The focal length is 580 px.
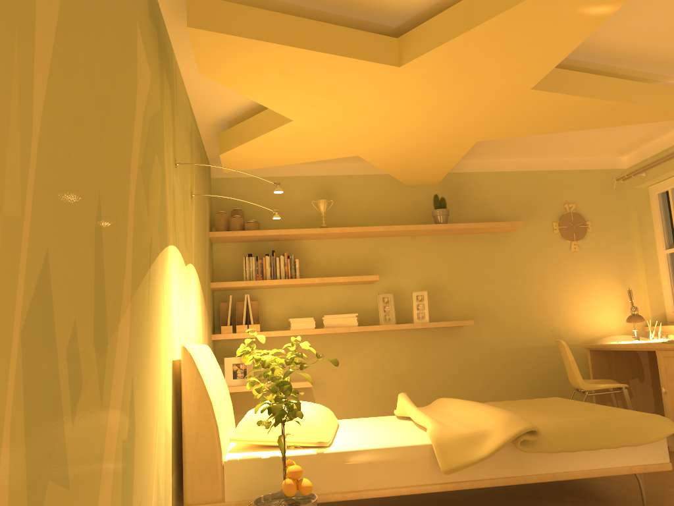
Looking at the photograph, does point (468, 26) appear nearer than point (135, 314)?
No

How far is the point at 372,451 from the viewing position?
263 centimetres

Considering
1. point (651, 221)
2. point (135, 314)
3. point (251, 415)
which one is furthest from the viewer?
point (651, 221)

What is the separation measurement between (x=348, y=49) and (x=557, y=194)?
10.8 feet

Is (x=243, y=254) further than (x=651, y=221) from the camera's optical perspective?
No

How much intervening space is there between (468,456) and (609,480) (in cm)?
128

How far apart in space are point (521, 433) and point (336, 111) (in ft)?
6.36

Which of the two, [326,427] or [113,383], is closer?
[113,383]

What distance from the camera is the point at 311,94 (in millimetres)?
3063

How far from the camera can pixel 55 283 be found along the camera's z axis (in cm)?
119

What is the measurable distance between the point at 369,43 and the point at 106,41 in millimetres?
1411

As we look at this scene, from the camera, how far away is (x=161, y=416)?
228cm

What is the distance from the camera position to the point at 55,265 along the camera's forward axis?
46.9 inches

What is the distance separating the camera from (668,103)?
3.58 meters

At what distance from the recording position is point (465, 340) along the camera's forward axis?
5.00 meters

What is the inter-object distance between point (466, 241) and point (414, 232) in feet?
1.78

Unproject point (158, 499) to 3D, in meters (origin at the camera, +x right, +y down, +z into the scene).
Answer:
(-0.66, 0.91, 2.15)

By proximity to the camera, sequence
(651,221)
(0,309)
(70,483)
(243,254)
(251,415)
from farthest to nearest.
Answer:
(651,221), (243,254), (251,415), (70,483), (0,309)

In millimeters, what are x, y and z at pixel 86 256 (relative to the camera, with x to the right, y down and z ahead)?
(-601, 9, 1401)

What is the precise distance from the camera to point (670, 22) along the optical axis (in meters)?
3.03

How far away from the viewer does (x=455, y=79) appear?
9.78 feet

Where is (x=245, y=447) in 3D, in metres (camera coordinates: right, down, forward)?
(-0.45, 0.94, 2.83)

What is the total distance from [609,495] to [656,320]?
2.65m
